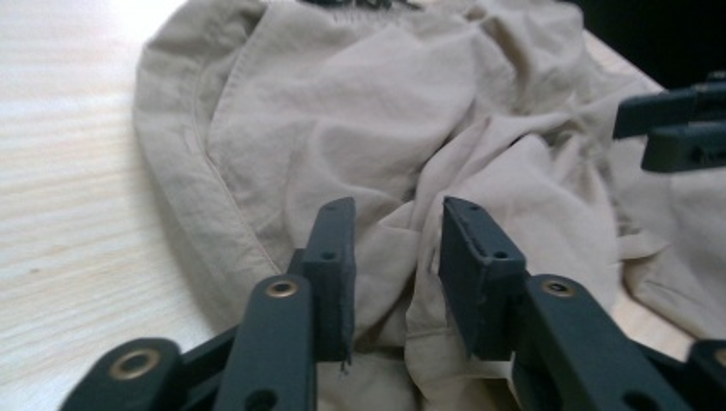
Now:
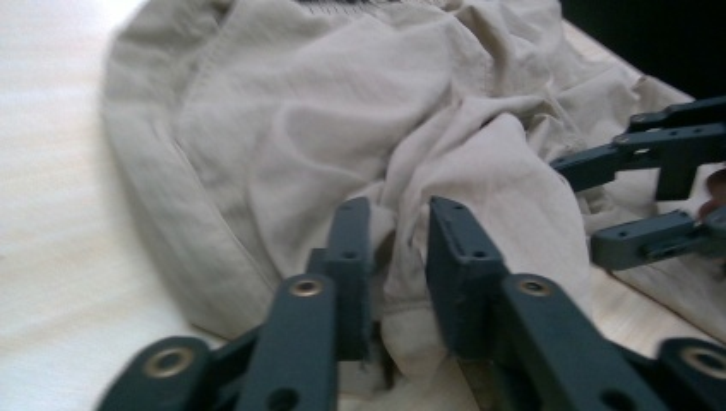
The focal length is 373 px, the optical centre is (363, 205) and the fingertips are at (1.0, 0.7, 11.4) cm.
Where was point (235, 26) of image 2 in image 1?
[263, 36]
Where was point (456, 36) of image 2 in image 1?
[481, 49]
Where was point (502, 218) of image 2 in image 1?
[522, 242]
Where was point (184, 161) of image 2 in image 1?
[216, 177]
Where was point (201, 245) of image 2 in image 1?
[236, 266]
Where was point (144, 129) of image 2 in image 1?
[175, 141]
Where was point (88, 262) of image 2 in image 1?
[119, 278]
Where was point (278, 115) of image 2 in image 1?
[310, 133]
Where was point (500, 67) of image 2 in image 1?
[523, 80]
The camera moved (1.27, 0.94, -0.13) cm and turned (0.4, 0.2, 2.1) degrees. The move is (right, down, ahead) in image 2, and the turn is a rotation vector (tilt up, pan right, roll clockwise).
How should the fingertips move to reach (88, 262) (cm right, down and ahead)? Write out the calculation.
Same point in image 1: (119, 278)
Lens distortion: small
Corrected for the turn = (119, 278) rotated by (-0.4, -0.2, -2.1) degrees = (120, 290)
Shift in x = 120 - 88 = 32 px
Pixels from centre = 120 - 363 = -243 px
Depth = (focal length * move right - pixels from centre * move ahead) / shift = (373 * 1.27 - (-243) * (-0.13)) / 32 = (473.71 - 31.59) / 32 = 442.12 / 32 = 13.8 cm
Right of the camera = (x - centre x) * depth / focal length = (88 - 363) * 13.8 / 373 = -10.2 cm
Down from the camera = (y - centre y) * depth / focal length = (262 - 205) * 13.8 / 373 = 2.1 cm
From the fingertips = (right, down, depth) - fingertips = (-10.2, 2.1, 13.8) - (1.0, 0.7, 11.4) = (-11.2, 1.4, 2.4) cm
Would the fingertips close on that exact spot? no
